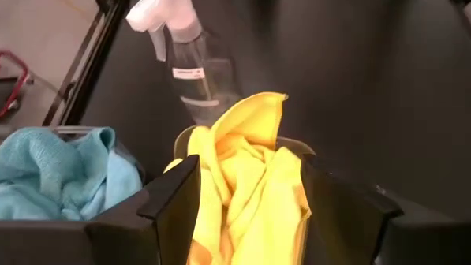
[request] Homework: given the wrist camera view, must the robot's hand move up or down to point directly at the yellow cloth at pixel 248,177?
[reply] Down.
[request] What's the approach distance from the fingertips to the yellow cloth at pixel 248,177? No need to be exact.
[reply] Approx. 6 in.
